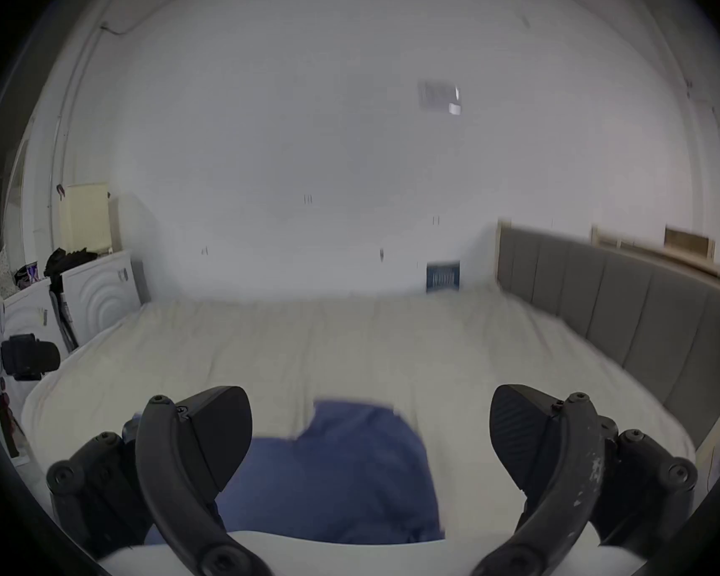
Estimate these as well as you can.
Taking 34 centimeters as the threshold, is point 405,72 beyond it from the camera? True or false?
true
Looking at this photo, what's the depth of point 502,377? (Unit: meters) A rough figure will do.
That's 0.47 meters.
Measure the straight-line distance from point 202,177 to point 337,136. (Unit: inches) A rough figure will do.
Estimated: 31 inches.
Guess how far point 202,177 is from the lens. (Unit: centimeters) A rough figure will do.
104 centimeters or so.
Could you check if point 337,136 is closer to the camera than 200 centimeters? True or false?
true
